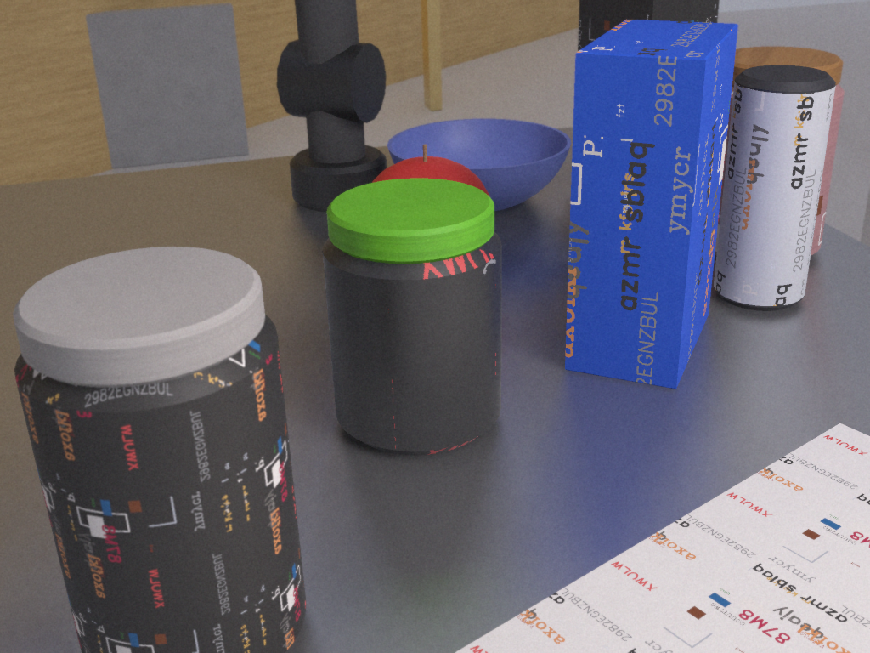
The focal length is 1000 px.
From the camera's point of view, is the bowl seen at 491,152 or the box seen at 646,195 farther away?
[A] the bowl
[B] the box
A
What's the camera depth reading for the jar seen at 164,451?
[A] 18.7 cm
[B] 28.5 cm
B
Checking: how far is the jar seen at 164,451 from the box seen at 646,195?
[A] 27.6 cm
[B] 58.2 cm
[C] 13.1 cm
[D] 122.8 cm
A
